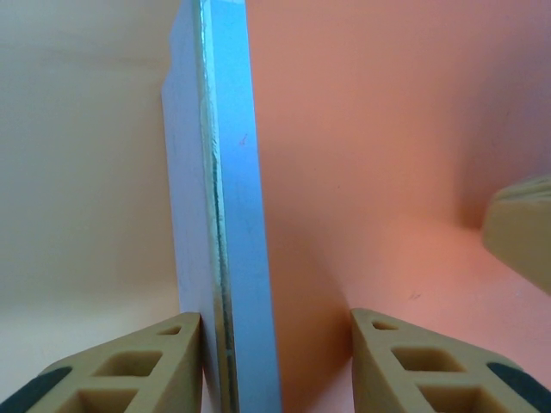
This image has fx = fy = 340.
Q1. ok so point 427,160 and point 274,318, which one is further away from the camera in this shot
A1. Point 427,160 is the more distant one.

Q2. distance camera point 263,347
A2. 73 mm or so.

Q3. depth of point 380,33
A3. 90 mm, roughly.

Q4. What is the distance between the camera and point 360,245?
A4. Close to 88 mm.

